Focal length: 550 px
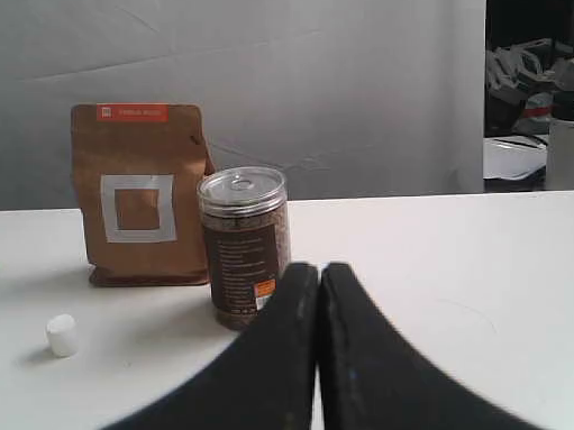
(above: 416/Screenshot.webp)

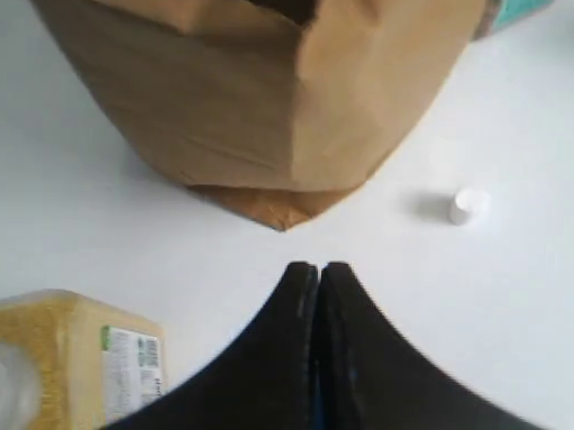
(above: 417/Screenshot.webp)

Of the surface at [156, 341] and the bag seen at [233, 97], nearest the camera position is the bag seen at [233, 97].
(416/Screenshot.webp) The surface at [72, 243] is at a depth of 26.4 inches.
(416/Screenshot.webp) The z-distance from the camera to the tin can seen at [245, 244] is 17.9 inches.
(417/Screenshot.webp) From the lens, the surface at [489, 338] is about 13.5 inches away.
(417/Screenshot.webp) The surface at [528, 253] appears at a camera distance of 14.2 inches.
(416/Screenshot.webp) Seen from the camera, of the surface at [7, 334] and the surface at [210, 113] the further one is the surface at [210, 113].
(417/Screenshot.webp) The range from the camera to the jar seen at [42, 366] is 8.7 inches.
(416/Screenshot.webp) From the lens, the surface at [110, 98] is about 36.9 inches away.
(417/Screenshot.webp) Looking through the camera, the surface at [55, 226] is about 15.8 inches away.
